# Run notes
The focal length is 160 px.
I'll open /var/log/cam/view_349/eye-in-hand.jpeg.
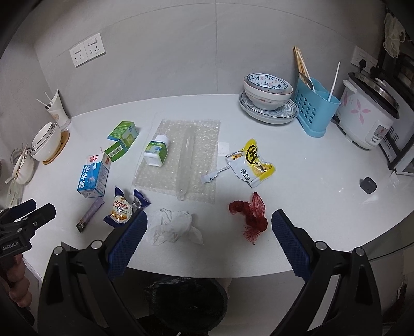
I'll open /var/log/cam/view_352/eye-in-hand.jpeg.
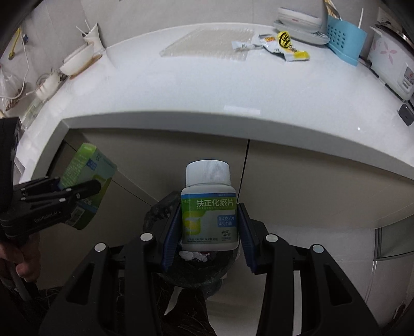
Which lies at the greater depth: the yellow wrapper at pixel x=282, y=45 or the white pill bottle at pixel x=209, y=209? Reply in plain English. Of the yellow wrapper at pixel x=282, y=45 and the white pill bottle at pixel x=209, y=209, the one farther from the camera is the yellow wrapper.
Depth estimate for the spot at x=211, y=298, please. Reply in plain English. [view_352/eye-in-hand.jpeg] Looking through the camera, the spot at x=211, y=298 is about 69.6cm away.
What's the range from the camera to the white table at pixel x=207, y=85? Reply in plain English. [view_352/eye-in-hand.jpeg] Along the camera's viewing axis, the white table at pixel x=207, y=85 is 19.4cm out.
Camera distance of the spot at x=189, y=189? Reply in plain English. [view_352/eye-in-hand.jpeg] The camera's distance to the spot at x=189, y=189 comes out to 10.7cm.
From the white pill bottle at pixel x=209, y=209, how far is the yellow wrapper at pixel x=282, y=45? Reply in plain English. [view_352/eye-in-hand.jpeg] The distance from the white pill bottle at pixel x=209, y=209 to the yellow wrapper at pixel x=282, y=45 is 35.2cm.
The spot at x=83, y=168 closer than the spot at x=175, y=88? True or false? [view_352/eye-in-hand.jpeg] true
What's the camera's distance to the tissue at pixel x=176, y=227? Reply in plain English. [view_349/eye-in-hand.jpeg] The tissue at pixel x=176, y=227 sits 27.9cm from the camera.
